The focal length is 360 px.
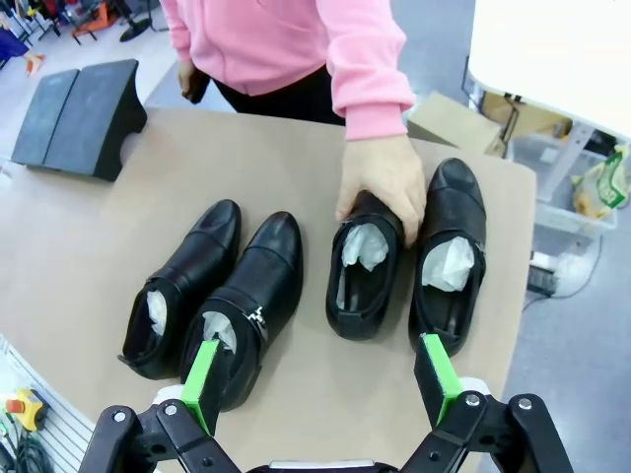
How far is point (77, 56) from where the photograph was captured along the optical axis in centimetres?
281.0

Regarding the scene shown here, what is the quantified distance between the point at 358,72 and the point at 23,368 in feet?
3.262

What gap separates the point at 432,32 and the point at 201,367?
233.7 centimetres

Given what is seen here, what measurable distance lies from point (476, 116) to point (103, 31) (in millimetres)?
3803

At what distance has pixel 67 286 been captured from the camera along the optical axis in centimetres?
55.4

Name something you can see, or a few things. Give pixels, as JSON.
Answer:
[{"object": "red push-button", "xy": [20, 404]}]

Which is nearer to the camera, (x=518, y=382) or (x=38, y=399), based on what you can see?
(x=38, y=399)

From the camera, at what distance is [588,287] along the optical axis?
117.1 centimetres

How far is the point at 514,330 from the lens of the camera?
1.299 feet

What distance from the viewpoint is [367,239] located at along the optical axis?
39.8cm

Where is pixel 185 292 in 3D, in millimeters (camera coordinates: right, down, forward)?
(-160, 59, 420)

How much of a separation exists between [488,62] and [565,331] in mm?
1101

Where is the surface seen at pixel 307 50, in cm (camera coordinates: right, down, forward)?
(-1.5, -34.9, 58.0)

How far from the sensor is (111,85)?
23.20 inches

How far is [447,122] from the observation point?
4.463ft

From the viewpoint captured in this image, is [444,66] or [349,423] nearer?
[349,423]

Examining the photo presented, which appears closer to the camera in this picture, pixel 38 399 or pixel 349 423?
pixel 349 423

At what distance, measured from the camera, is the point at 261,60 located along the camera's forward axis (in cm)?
58.5
